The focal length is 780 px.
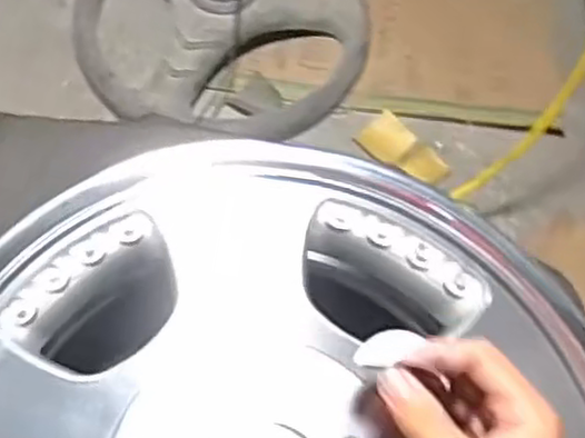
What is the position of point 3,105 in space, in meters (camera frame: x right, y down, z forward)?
(-0.393, -0.155, 1.011)

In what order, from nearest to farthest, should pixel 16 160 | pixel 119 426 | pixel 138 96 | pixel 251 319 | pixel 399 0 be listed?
pixel 119 426 → pixel 251 319 → pixel 16 160 → pixel 138 96 → pixel 399 0

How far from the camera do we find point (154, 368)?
0.491 metres

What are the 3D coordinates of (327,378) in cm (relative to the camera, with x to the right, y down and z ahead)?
(2.1, 10.0, 50.5)

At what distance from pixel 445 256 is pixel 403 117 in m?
0.566

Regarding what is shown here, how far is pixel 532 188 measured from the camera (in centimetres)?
104.3

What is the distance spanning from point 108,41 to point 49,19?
3.59 inches

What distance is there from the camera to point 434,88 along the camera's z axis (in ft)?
3.627

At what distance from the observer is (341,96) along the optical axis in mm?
1060

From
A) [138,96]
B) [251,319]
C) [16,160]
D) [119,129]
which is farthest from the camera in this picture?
[138,96]

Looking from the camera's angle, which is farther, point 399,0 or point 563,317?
point 399,0

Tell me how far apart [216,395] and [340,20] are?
0.698 m

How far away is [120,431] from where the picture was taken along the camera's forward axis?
467 mm

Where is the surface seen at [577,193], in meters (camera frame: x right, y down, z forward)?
(0.357, -0.034, 1.037)

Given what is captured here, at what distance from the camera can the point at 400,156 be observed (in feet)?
3.439

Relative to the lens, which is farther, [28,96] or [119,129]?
[28,96]

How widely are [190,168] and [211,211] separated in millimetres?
36

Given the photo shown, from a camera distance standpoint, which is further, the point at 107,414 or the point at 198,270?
the point at 198,270

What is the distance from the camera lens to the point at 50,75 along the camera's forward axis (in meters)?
1.037

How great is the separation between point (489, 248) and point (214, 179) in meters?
0.194

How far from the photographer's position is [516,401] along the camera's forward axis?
41.9 cm

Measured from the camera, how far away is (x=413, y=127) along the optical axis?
1084mm

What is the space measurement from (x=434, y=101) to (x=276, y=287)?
628mm
